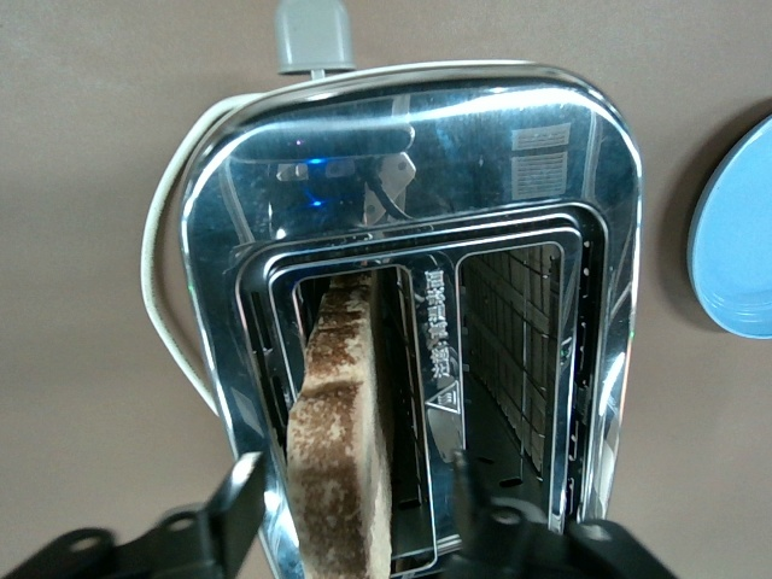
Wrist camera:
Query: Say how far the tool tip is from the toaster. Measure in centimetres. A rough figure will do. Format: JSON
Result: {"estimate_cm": 11}
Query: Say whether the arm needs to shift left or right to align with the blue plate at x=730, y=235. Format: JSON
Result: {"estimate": "right"}
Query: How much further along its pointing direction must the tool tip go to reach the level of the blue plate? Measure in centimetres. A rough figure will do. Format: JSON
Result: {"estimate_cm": 22}
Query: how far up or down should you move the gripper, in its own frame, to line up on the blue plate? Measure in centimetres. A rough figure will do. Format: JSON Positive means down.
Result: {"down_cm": -9}
